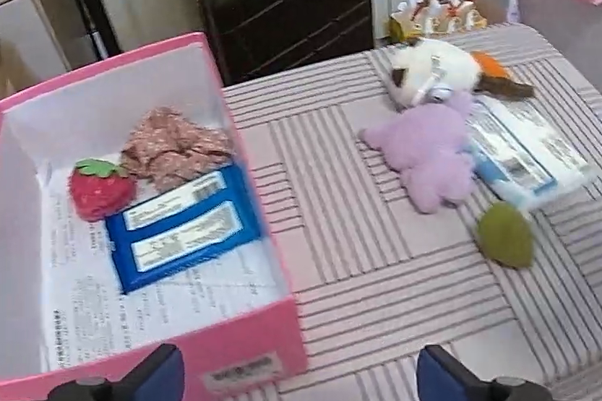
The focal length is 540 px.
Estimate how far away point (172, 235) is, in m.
0.442
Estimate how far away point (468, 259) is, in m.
0.415
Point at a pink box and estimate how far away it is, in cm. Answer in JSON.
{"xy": [81, 115], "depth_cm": 47.7}
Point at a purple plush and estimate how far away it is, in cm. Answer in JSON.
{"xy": [422, 144], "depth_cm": 44.9}
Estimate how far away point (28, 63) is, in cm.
126.3
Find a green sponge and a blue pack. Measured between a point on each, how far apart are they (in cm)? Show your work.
Green sponge: at (502, 229), depth ≈ 39.2 cm
Blue pack: at (181, 229), depth ≈ 44.5 cm
Gap in the image plane ≈ 25.3 cm
Depth gap = 44.5 - 39.2 = 5.3 cm
Distance = √(gap in the image plane² + depth gap²) = √(25.3² + 5.3²) = 25.8 cm
